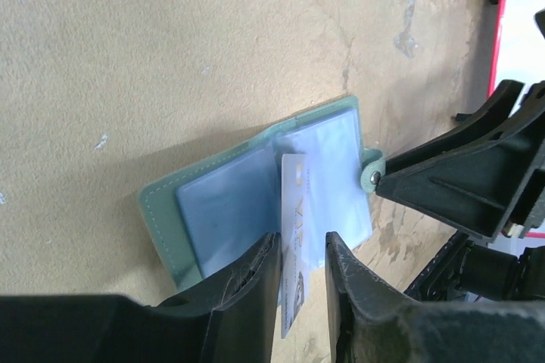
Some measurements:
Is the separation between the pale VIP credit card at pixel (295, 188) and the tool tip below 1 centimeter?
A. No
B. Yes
A

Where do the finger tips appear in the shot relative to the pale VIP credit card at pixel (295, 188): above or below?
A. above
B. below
B

